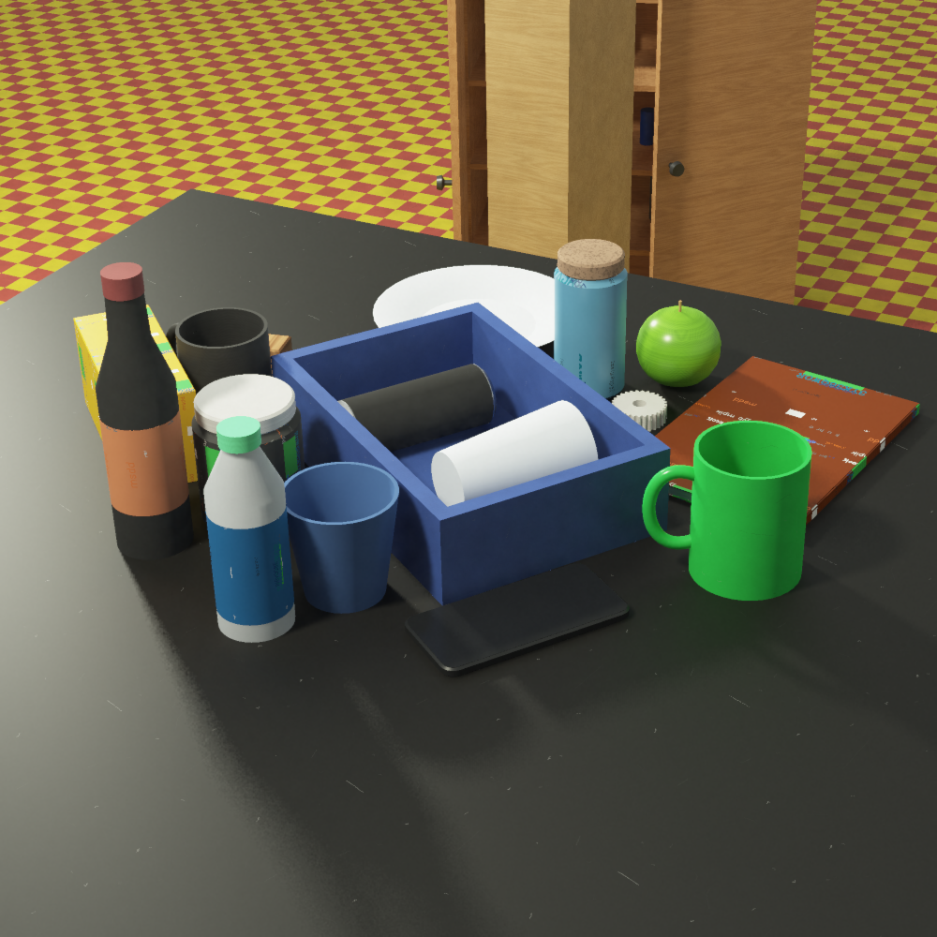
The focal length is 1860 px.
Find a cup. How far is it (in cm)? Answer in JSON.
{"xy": [342, 550], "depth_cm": 132.9}
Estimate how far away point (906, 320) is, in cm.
370.4
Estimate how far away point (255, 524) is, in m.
1.29
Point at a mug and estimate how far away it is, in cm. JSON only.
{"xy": [742, 512], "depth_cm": 133.4}
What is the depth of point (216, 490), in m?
1.29
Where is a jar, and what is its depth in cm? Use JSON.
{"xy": [591, 313], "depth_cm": 158.5}
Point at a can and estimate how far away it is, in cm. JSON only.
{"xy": [425, 407], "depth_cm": 154.3}
